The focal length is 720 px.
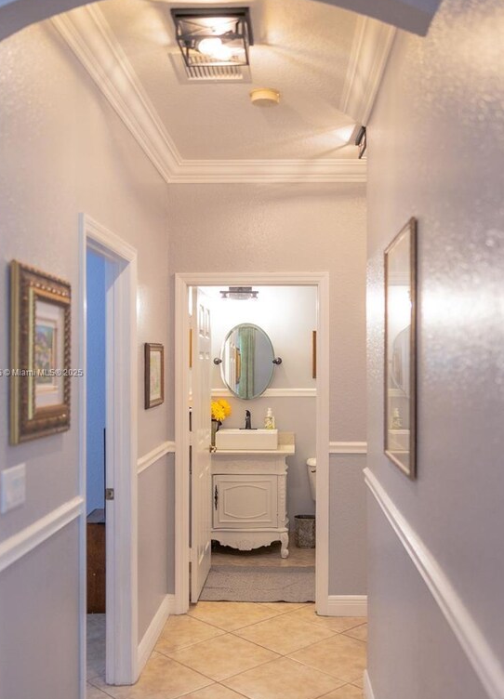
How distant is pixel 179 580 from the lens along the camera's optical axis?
14.0ft

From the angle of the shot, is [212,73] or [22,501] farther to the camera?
[212,73]

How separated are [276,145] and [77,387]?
6.75 ft

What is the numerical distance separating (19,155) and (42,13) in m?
0.37

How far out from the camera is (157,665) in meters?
3.53

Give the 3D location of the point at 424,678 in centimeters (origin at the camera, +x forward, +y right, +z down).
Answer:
(179, 44, 84)

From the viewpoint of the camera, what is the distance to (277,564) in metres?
5.31

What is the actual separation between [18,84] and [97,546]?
2.97 meters

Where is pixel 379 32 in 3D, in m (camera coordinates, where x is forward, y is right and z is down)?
(2.45, 0.43, -1.07)

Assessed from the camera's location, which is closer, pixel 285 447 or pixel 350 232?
pixel 350 232

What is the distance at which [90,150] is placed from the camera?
2737mm

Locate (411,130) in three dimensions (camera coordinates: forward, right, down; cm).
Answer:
(202, 45, -61)

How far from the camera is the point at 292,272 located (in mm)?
4310

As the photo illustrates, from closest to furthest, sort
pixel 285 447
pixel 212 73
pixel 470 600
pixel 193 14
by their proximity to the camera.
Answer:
pixel 470 600, pixel 193 14, pixel 212 73, pixel 285 447

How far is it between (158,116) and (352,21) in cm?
128

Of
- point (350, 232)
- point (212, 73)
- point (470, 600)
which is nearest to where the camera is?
point (470, 600)

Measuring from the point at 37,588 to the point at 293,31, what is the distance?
205cm

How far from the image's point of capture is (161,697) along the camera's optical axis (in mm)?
3179

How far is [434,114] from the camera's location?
1691 mm

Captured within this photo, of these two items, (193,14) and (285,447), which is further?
(285,447)

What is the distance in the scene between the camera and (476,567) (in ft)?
4.18

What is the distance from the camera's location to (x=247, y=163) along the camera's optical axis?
4254 millimetres

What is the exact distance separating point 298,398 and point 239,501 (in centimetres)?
115
